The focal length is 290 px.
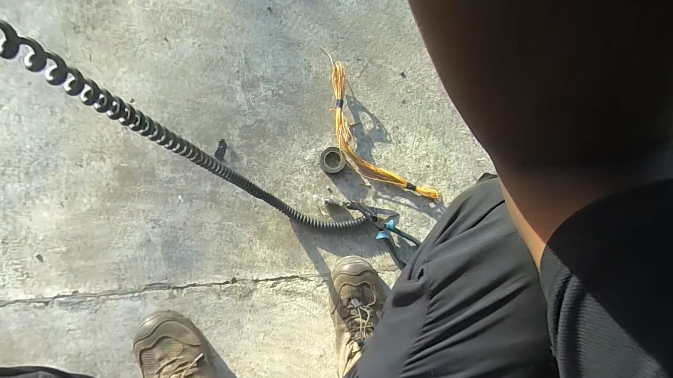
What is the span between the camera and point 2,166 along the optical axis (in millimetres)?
573

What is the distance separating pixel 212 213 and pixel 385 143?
1.298ft

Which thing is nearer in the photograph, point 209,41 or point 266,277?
point 266,277

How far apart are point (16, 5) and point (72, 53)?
16.8 cm

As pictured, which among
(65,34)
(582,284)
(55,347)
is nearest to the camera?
(582,284)

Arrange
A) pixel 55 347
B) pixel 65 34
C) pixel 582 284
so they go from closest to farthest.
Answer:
pixel 582 284 < pixel 55 347 < pixel 65 34

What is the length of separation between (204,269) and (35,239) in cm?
32.6

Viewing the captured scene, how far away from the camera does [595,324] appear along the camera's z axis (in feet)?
0.408

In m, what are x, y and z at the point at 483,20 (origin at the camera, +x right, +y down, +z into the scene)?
(0.087, -0.100, 0.173)

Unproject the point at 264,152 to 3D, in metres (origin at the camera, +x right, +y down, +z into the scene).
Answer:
(-0.154, -0.077, 0.621)

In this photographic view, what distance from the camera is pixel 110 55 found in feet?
2.044

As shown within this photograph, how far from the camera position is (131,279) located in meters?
0.567

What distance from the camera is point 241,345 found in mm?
557

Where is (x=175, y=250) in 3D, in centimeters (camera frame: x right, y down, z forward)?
(-32.0, 12.2, 58.0)

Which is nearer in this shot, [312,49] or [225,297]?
[225,297]

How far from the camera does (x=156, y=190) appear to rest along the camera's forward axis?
0.593 m

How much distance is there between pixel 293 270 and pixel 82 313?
1.319 ft

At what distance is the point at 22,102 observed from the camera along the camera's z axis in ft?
1.950

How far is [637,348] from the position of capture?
110 mm

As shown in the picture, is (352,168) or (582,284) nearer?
(582,284)

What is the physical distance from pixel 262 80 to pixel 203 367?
0.569m

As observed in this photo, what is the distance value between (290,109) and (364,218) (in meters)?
0.286

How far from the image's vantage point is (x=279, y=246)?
1.966ft
